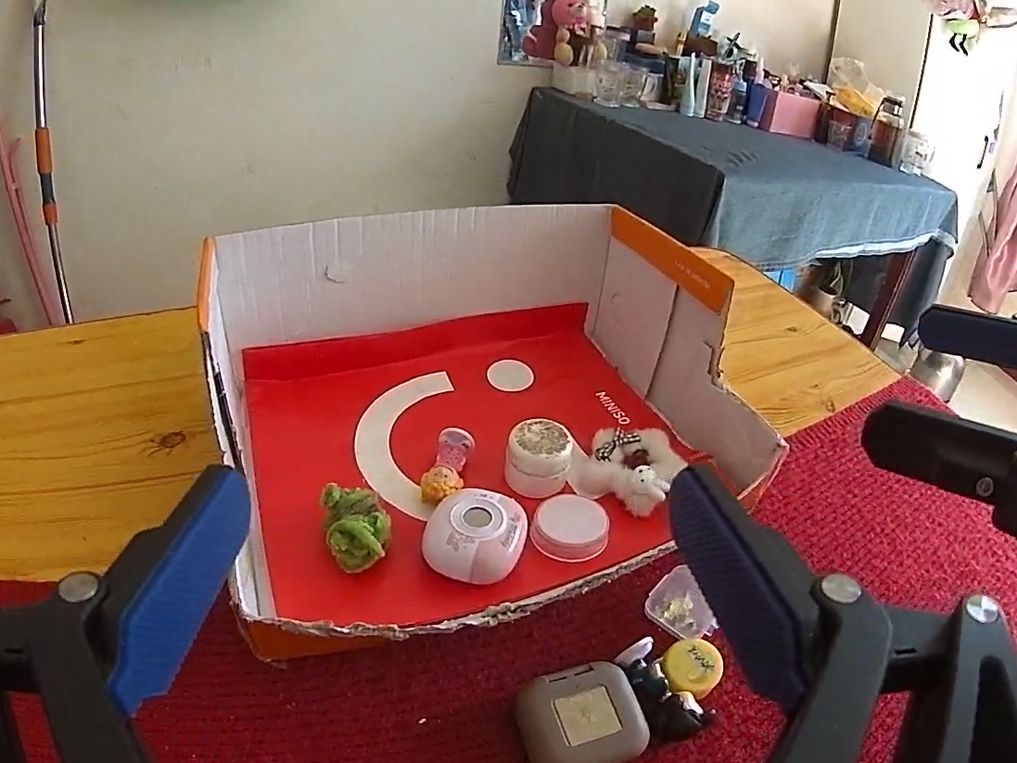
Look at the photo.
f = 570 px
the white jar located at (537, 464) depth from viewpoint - 28.7 cm
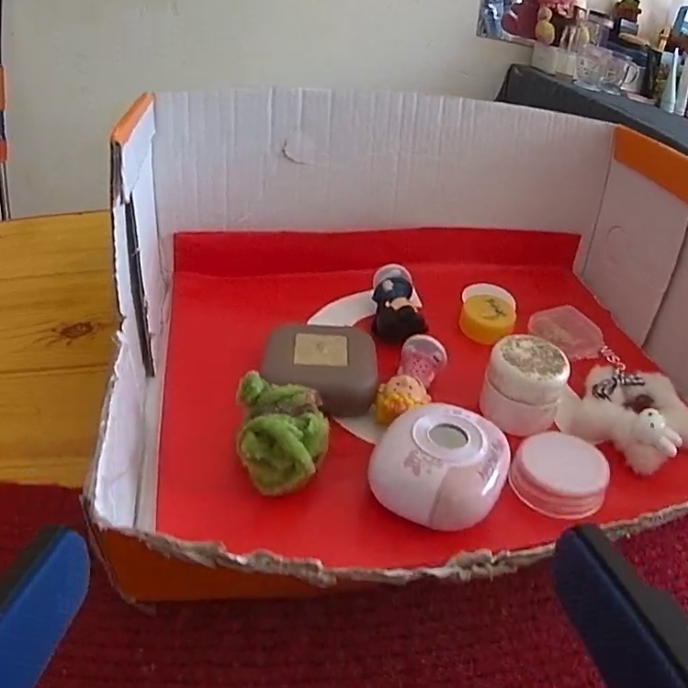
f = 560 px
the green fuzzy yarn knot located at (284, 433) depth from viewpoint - 18.0 cm
